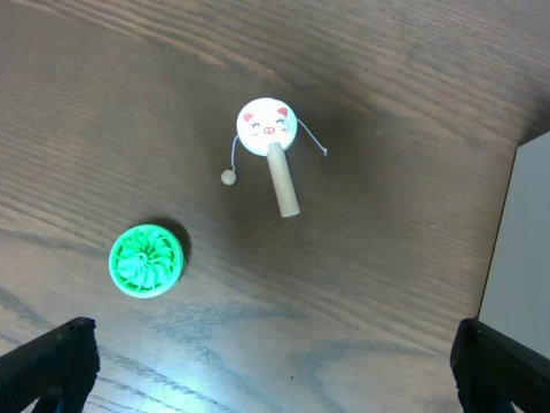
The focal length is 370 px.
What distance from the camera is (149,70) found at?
32.0 centimetres

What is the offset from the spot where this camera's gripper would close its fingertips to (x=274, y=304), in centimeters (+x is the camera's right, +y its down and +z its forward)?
(0.2, 4.2, 19.3)

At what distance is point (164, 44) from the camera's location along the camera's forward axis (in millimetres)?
327

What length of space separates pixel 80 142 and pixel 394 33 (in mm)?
296

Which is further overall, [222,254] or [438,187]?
[438,187]

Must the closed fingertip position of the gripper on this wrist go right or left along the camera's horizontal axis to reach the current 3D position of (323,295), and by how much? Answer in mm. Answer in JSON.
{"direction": "right", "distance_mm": 40}

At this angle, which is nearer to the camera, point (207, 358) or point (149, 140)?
point (207, 358)

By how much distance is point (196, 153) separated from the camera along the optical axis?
1.010 ft

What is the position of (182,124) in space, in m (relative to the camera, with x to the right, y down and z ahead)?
(-0.078, -0.069, 0.312)

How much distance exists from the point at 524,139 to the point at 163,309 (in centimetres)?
34.3

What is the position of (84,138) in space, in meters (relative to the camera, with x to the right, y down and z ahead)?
(-0.157, -0.056, 0.303)

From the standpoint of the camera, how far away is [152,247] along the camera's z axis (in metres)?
0.26

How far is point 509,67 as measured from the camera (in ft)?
1.15

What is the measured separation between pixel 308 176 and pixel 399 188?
0.08 metres

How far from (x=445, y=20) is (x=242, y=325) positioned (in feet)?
1.10

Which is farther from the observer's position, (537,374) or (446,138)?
(446,138)

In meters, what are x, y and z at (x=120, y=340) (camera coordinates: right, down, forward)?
(-0.115, 0.099, 0.273)

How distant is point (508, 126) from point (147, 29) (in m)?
0.34

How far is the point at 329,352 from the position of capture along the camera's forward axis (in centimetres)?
28.4

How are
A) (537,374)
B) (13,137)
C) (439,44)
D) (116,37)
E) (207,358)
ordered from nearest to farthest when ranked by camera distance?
(537,374) → (207,358) → (13,137) → (116,37) → (439,44)

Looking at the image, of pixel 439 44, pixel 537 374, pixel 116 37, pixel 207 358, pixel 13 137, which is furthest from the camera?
pixel 439 44

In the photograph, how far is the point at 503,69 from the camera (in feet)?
1.15

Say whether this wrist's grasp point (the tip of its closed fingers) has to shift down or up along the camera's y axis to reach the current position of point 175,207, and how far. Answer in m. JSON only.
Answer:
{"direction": "up", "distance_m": 0.033}

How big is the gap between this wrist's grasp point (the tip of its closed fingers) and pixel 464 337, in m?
0.05

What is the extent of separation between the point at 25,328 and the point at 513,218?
38.6cm

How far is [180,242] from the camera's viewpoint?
29.2cm

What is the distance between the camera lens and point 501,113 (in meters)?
0.34
